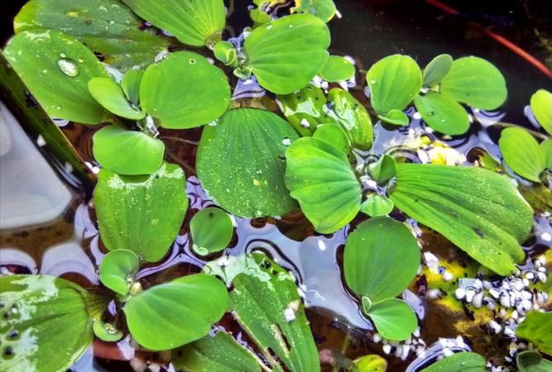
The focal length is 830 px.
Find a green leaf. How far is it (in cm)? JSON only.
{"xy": [468, 210], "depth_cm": 36.4}
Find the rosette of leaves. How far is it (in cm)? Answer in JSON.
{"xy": [378, 274], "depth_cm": 34.4}
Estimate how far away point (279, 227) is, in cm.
35.6
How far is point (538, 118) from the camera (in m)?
0.41
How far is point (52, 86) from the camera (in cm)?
34.4
